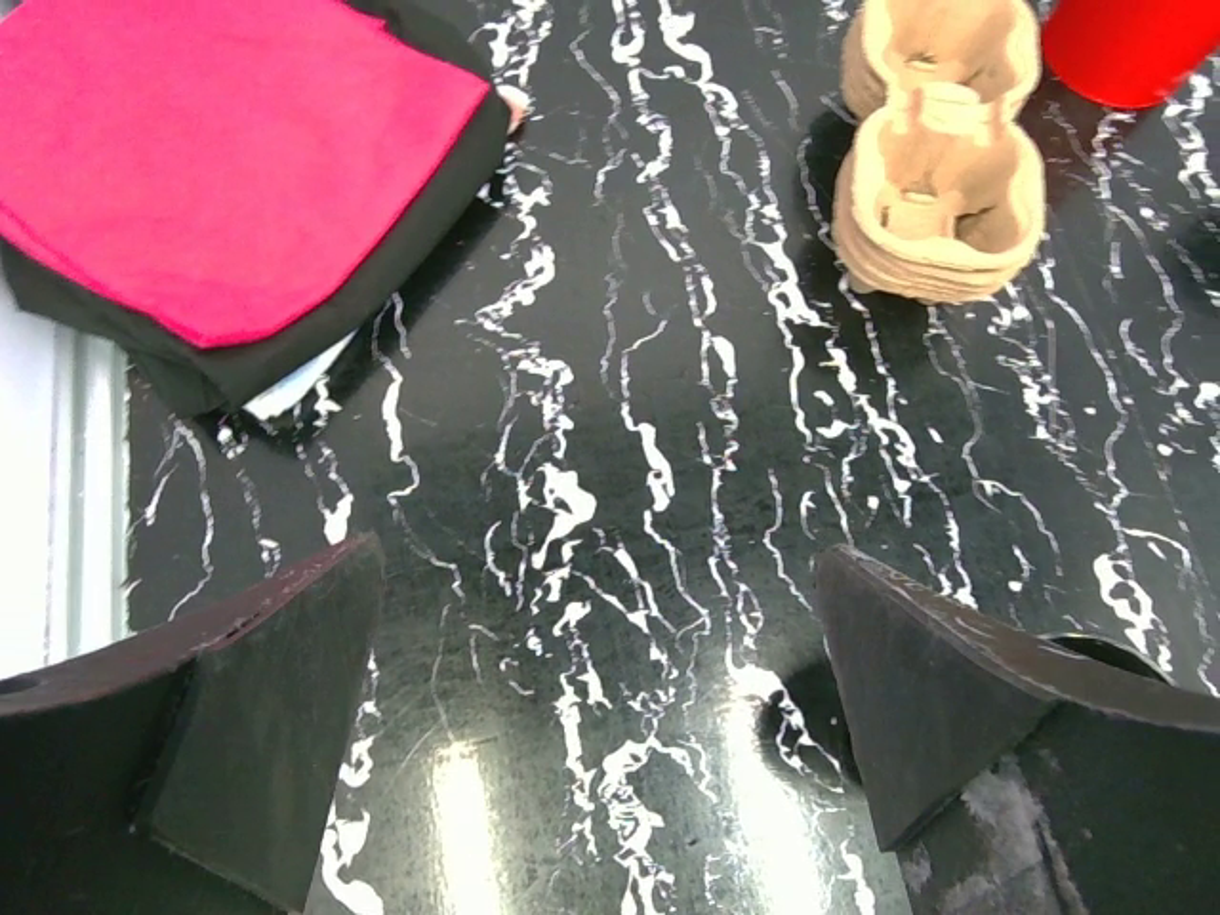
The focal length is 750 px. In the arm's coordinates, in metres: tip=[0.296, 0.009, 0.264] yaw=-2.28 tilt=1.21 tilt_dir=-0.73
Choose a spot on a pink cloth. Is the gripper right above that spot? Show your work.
Pink cloth: pixel (210, 157)
Where the gripper would land: (582, 667)
Offset right in the picture ≈ -0.216 m
Offset up in the picture ≈ 0.268 m
Picture right, in the arm's axes = (cos(yaw), sin(yaw)) = (cos(-2.28), sin(-2.28)) = (-0.651, -0.759)
Picture up, in the arm's axes = (-sin(yaw), cos(yaw)) = (0.759, -0.651)
Move = offset right × picture right + offset up × picture up = -0.216 × (-0.651, -0.759) + 0.268 × (0.759, -0.651) = (0.344, -0.011) m
Target = tip + move = (0.296, 0.009) + (0.344, -0.011) = (0.640, -0.002) m
Length of the move = √(0.344² + (-0.011)²) = 0.344 m
Lined up (within 0.02 m)? 0.344 ≥ 0.02, so no
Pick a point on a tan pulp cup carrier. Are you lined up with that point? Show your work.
Tan pulp cup carrier: pixel (942, 182)
Where the gripper would land: (582, 667)
Offset right in the picture ≈ 0.210 m
Offset up in the picture ≈ 0.280 m
Picture right, in the arm's axes = (cos(yaw), sin(yaw)) = (cos(-2.28), sin(-2.28)) = (-0.651, -0.759)
Picture up, in the arm's axes = (-sin(yaw), cos(yaw)) = (0.759, -0.651)
Move = offset right × picture right + offset up × picture up = 0.210 × (-0.651, -0.759) + 0.280 × (0.759, -0.651) = (0.076, -0.342) m
Target = tip + move = (0.296, 0.009) + (0.076, -0.342) = (0.372, -0.333) m
Length of the move = √(0.076² + (-0.342)²) = 0.350 m
Lined up (within 0.02 m)? 0.350 ≥ 0.02, so no
